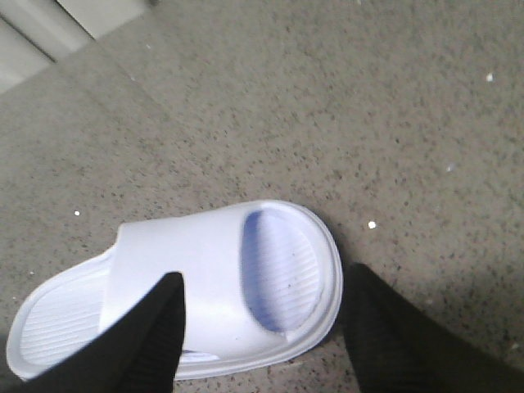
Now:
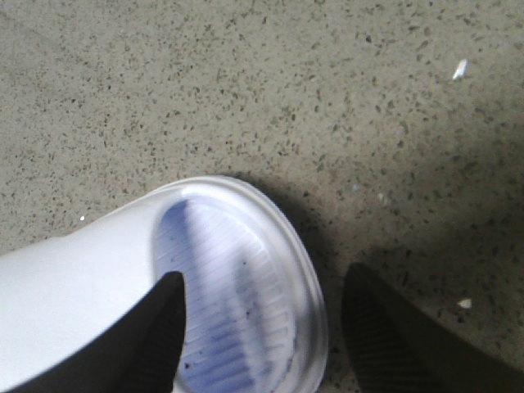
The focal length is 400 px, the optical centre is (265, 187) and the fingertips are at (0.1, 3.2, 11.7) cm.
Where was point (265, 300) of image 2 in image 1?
[304, 275]
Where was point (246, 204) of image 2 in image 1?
[304, 216]
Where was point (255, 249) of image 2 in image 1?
[304, 245]
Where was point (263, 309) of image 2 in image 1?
[301, 281]
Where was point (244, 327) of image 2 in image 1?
[286, 293]
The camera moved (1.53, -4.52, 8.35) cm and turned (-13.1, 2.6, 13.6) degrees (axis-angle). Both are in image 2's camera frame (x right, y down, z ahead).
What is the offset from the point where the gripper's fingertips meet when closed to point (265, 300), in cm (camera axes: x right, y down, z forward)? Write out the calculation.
Same point in image 1: (304, 275)
Lens distortion: small
Without the rotation = (304, 275) rotated by (13.1, -2.6, -13.6) degrees = (294, 174)
Shift in y = 174 - 300 = -126 px
Pixels from centre = 174 - 187 = -13 px
Depth = (focal length × move down - pixels from centre × move ahead) / shift = (400 × (-4.52) - (-13) × 8.35) / (-126) = (-1808 - (-108.55)) / (-126) = -1699.45 / (-126) = 13.5 cm
Right of the camera = (x - centre x) × depth / focal length = (265 - 265) × 13.5 / 400 = 0.0 cm
Down from the camera = (y - centre y) × depth / focal length = (300 - 187) × 13.5 / 400 = 3.8 cm
Offset = (right, down, depth) - fingertips = (0.0, 3.8, 13.5) - (0.1, 3.2, 11.7) = (-0.1, 0.6, 1.8) cm
Would the fingertips close on that exact spot? maybe
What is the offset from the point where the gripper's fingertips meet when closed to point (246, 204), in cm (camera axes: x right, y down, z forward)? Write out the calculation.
Same point in image 1: (304, 216)
Lens distortion: small
Without the rotation = (304, 216) rotated by (13.1, -2.6, -13.6) degrees = (281, 117)
Shift in y = 117 - 204 = -87 px
Pixels from centre = 117 - 187 = -70 px
Depth = (focal length × move down - pixels from centre × move ahead) / shift = (400 × (-4.52) - (-70) × 8.35) / (-87) = (-1808 - (-584.5)) / (-87) = -1223.5 / (-87) = 14.1 cm
Right of the camera = (x - centre x) × depth / focal length = (246 - 265) × 14.1 / 400 = -0.7 cm
Down from the camera = (y - centre y) × depth / focal length = (204 - 187) × 14.1 / 400 = 0.6 cm
Offset = (right, down, depth) - fingertips = (-0.7, 0.6, 14.1) - (0.1, 3.2, 11.7) = (-0.8, -2.6, 2.4) cm
Would the fingertips close on that exact spot? no
